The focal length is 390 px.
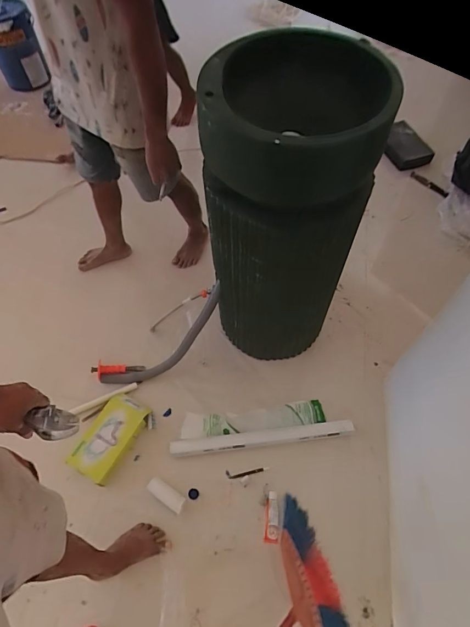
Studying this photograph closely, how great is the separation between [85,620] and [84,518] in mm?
247

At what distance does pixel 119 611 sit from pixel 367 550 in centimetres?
71.3

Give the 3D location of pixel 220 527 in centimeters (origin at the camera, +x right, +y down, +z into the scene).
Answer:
(-4.3, 63.8, 115.6)

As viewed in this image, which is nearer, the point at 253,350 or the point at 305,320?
the point at 305,320

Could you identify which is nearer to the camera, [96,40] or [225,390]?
[96,40]

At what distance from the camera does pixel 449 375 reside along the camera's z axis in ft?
3.512

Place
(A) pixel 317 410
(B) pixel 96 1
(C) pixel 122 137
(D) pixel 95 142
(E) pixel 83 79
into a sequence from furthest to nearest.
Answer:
(A) pixel 317 410
(D) pixel 95 142
(C) pixel 122 137
(E) pixel 83 79
(B) pixel 96 1

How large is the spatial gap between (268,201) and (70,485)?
1.022 m

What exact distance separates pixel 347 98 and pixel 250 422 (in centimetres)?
97.0

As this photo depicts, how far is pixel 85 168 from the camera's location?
1.257m

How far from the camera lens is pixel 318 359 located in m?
1.440

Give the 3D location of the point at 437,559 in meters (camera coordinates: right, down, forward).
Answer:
(0.551, 0.670, 1.055)

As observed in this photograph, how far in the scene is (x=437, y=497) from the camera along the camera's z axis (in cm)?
109.9

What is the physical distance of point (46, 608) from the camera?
3.461 feet

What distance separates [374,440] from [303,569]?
495 millimetres

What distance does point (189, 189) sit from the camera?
1.372m

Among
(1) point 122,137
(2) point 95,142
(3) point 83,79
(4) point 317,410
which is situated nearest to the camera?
(3) point 83,79

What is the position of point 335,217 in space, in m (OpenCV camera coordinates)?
(0.211, -0.202, 0.813)

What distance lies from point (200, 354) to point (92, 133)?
0.780 meters

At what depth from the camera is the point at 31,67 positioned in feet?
6.631

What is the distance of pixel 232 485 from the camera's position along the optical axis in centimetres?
121.3

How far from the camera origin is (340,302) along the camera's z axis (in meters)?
1.556

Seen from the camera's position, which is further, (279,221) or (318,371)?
(318,371)
